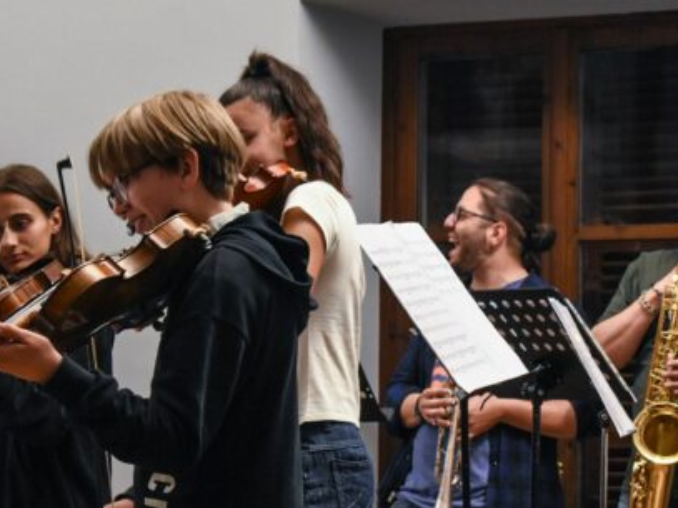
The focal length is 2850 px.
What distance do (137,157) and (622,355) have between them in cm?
336

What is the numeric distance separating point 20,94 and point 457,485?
9.57 feet

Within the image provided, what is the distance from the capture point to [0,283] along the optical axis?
5898mm

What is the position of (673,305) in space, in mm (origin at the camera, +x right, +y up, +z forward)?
(851, -131, 7255)

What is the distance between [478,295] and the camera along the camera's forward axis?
6416 millimetres

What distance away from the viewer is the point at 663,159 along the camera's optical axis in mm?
8874

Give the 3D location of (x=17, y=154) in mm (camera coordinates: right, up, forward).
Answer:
(-1069, 332, 9458)

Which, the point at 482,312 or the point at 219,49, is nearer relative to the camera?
the point at 482,312

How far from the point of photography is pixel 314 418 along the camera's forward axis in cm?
521

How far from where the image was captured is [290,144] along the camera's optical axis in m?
6.00

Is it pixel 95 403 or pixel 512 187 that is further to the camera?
pixel 512 187

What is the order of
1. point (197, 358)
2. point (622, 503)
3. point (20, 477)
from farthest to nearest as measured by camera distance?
point (622, 503) > point (20, 477) > point (197, 358)

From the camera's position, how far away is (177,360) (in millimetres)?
3965

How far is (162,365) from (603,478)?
3168 mm

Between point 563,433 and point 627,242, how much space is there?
1.56 metres

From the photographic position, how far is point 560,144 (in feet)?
29.6

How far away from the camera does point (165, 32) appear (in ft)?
30.2

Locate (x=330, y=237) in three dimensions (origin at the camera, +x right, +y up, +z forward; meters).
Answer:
(-0.02, 0.03, 5.43)

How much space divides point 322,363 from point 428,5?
3.90m

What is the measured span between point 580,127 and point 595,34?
30 cm

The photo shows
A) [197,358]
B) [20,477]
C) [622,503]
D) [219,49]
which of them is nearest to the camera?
[197,358]

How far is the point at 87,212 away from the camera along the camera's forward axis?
929 centimetres
